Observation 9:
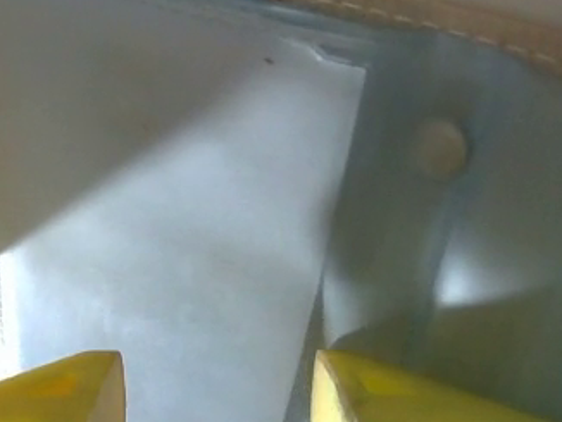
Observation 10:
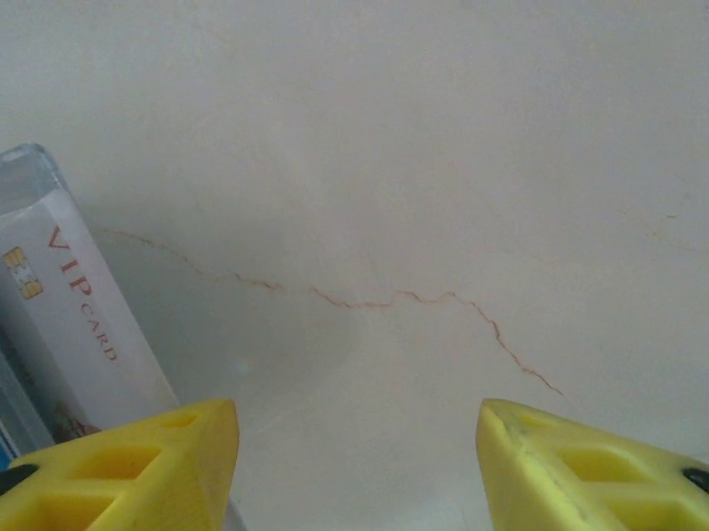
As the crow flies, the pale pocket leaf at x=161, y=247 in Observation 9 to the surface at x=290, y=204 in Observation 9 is 2.3 cm.
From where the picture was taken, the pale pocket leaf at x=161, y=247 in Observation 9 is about 10.1 cm away.
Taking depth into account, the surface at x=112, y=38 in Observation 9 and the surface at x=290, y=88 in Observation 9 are 2.6 cm apart.
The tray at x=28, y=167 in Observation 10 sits 8.5 cm from the camera.
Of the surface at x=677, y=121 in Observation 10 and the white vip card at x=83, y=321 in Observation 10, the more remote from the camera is the surface at x=677, y=121 in Observation 10.
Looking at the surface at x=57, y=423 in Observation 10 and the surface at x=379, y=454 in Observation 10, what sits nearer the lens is the surface at x=57, y=423 in Observation 10.
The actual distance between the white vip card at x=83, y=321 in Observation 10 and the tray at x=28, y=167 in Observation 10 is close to 3.3 cm.
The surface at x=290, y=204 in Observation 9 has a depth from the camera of 8.9 cm.
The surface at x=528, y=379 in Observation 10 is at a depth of 18.6 cm.
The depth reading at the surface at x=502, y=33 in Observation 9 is 7.2 cm.
